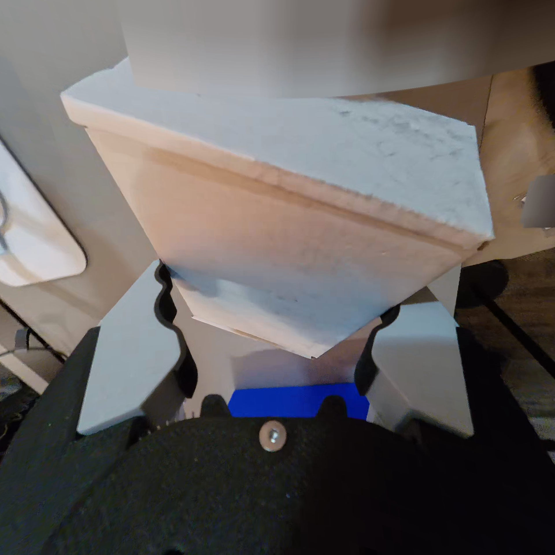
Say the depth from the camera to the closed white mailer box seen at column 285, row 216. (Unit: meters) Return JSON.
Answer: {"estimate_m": 0.07}
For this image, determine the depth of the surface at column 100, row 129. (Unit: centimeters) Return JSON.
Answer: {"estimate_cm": 6}
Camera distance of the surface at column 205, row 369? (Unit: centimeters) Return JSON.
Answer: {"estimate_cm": 35}
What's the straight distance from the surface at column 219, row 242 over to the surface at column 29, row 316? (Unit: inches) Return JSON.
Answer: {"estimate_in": 18}
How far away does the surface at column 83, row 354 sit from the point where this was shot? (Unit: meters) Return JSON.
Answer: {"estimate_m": 0.07}
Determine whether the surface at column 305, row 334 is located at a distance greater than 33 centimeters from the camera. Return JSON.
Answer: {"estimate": false}
